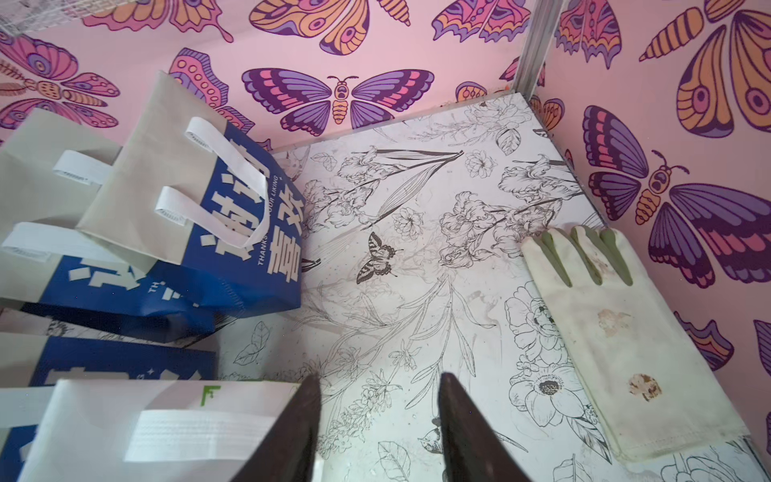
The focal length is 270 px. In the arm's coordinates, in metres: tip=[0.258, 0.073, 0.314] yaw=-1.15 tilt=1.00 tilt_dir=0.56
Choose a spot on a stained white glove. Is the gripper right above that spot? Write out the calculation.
Stained white glove: at (625, 334)
Going straight down, the gripper lands at: (427, 402)
Offset right in the picture ~ 0.250 m
Offset up in the picture ~ 0.070 m
Picture right, in the arm's axes = (cos(yaw), sin(yaw)) = (cos(-1.15), sin(-1.15)) = (0.408, -0.913)
Picture up, in the arm's axes = (-sin(yaw), cos(yaw)) = (0.913, 0.408)
Move = offset right * picture right + offset up * picture up = 0.250 * (0.408, -0.913) + 0.070 * (0.913, 0.408) = (0.166, -0.200) m
Goal = tip + move = (0.258, 0.073) + (0.166, -0.200) = (0.424, -0.127) m
Distance to move = sqrt(0.166**2 + (-0.200)**2) = 0.260 m
Lined up (within 0.02 m)? 0.260 >= 0.02, so no
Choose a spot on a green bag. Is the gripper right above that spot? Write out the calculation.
Green bag: at (125, 417)
Going straight down, the gripper lands at: (427, 402)
Offset right in the picture ~ -0.179 m
Offset up in the picture ~ -0.012 m
Picture right, in the arm's axes = (cos(yaw), sin(yaw)) = (cos(-1.15), sin(-1.15)) = (0.408, -0.913)
Picture up, in the arm's axes = (-sin(yaw), cos(yaw)) = (0.913, 0.408)
Move = offset right * picture right + offset up * picture up = -0.179 * (0.408, -0.913) + (-0.012) * (0.913, 0.408) = (-0.084, 0.159) m
Goal = tip + move = (0.258, 0.073) + (-0.084, 0.159) = (0.174, 0.232) m
Distance to move = sqrt((-0.084)**2 + 0.159**2) = 0.180 m
Lined up (within 0.02 m)? 0.180 >= 0.02, so no
